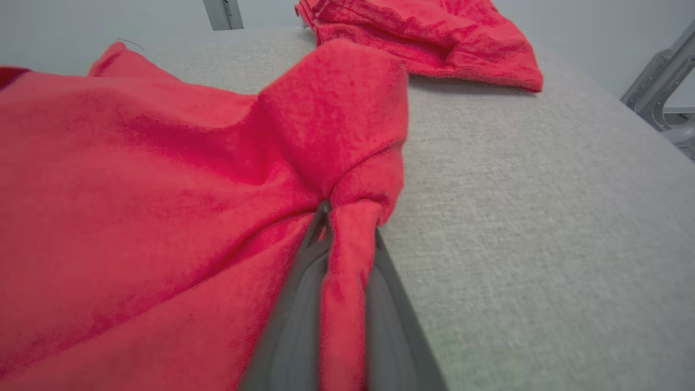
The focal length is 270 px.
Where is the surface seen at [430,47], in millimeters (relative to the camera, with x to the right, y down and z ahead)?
(57, -97, 178)

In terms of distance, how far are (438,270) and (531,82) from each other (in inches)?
6.39

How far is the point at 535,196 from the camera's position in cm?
12.9

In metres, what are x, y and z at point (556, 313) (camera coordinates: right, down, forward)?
(0.078, 0.046, 0.095)

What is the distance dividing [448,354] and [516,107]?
0.165 m

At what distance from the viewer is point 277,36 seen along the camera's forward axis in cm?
25.7

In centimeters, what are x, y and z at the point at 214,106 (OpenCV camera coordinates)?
(-6.9, -4.4, 13.8)

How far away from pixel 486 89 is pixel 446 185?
10.6 cm

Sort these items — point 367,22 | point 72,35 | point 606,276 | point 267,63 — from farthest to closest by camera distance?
point 72,35
point 267,63
point 367,22
point 606,276

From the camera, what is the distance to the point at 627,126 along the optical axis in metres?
0.173

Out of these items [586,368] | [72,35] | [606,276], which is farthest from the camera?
[72,35]

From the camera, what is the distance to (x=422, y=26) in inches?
6.70

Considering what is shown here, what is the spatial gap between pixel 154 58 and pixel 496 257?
0.288 metres

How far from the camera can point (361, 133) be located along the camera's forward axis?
0.307 ft

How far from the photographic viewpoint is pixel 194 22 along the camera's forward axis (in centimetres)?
52.6

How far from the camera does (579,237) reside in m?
0.115

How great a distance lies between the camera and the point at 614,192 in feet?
0.435

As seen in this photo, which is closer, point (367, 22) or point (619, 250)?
point (619, 250)

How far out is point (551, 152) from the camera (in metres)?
0.150

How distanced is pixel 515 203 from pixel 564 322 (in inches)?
2.11

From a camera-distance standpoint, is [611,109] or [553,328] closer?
[553,328]

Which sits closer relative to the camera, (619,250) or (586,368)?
(586,368)
